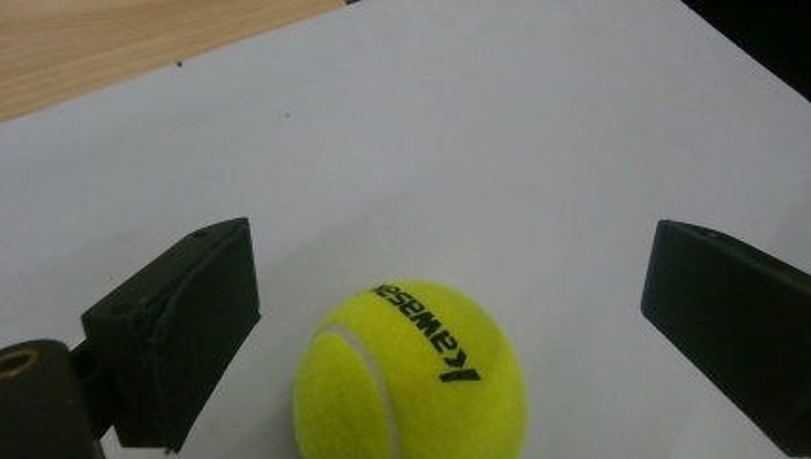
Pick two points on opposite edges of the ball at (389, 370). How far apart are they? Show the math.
Actual size ≈ 6.0 cm
Opposite edges: (299, 370), (521, 370)
Size in pixels = 521 − 299 = 222 px
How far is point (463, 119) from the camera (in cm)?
22.8
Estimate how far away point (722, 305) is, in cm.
7.5
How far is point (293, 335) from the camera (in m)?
0.15
